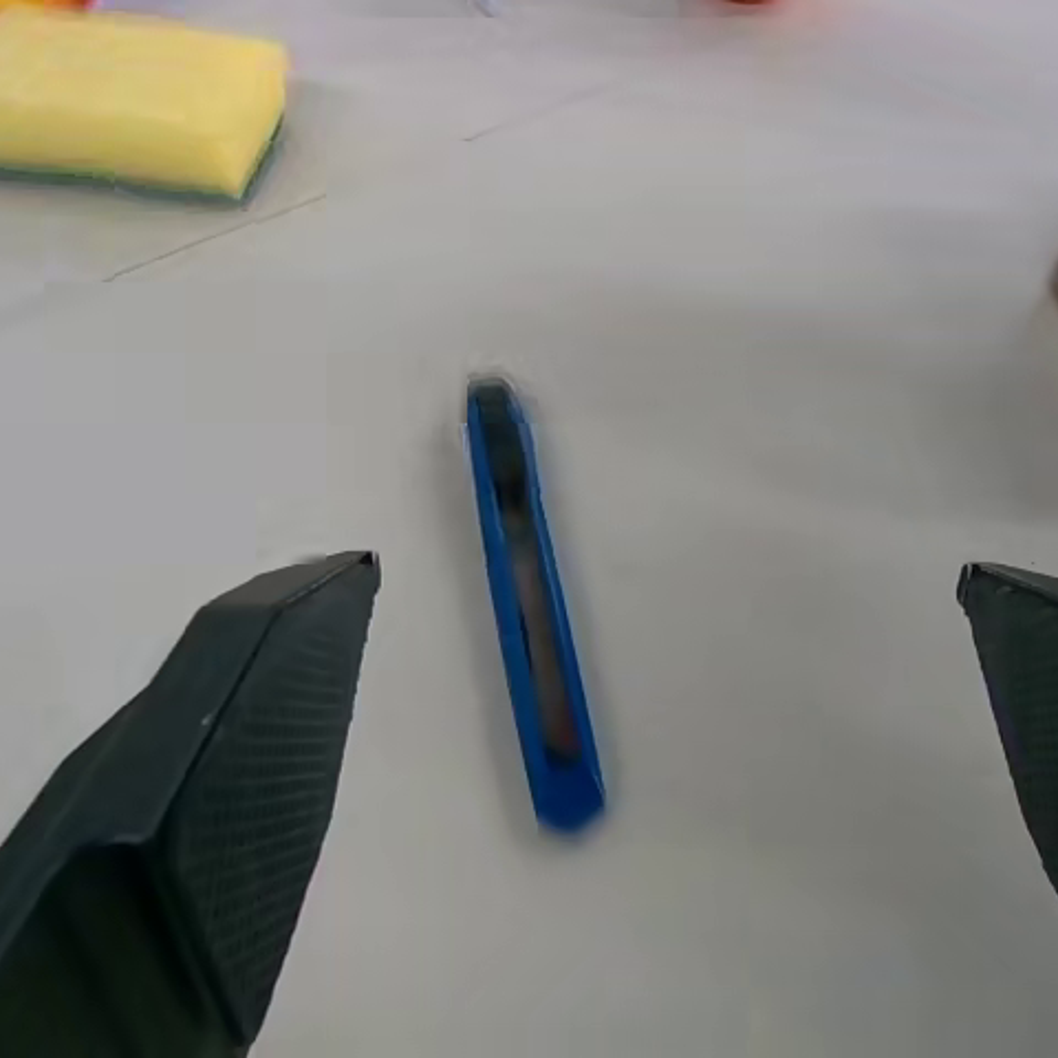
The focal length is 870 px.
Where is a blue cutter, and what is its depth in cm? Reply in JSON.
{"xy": [536, 644], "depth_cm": 17.1}
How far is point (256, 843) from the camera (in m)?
0.069
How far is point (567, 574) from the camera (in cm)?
19.5
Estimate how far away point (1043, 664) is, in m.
0.085
